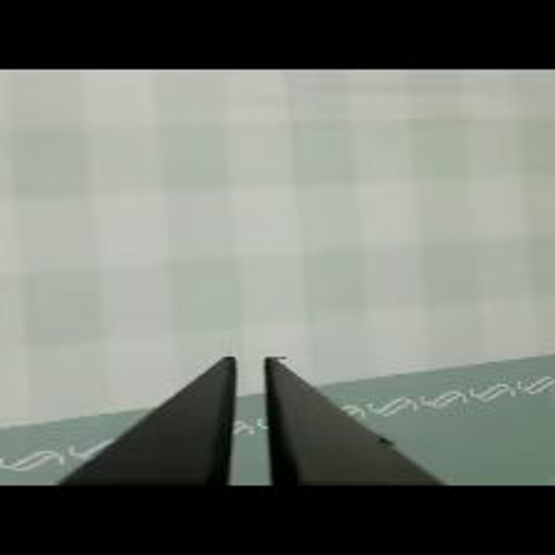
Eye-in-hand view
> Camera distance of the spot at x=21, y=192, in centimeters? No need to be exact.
About 31 cm
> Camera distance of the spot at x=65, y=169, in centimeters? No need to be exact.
About 32 cm
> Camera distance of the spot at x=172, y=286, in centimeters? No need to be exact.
About 33 cm
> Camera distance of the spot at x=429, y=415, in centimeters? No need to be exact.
About 36 cm
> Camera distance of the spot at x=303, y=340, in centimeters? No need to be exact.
About 35 cm
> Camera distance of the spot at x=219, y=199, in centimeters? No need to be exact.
About 34 cm
